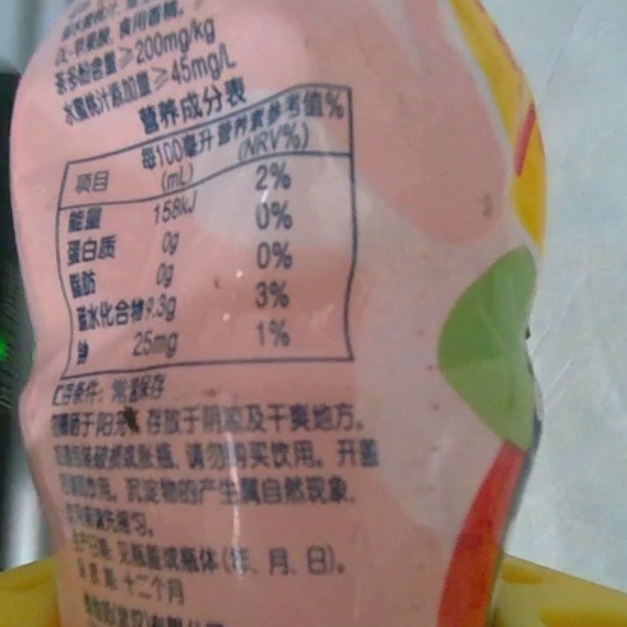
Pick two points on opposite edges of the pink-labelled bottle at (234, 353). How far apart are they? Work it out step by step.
True span ~ 5.8 cm
Opposite edges: (34, 353), (529, 353)
Span in pixels = 529 - 34 = 495 px
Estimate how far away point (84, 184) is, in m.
0.068
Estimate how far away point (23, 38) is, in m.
0.215
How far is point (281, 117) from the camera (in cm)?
6.1
